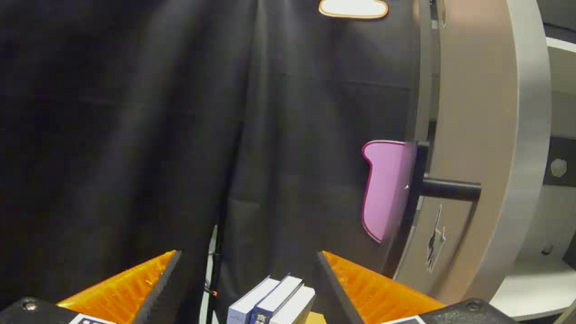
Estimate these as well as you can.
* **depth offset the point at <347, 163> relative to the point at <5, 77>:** 20 inches
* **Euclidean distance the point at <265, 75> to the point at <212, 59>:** 7 inches
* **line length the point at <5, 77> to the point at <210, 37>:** 18 inches
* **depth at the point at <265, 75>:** 29 inches
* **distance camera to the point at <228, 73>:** 26 inches
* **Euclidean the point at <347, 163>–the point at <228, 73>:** 15 inches
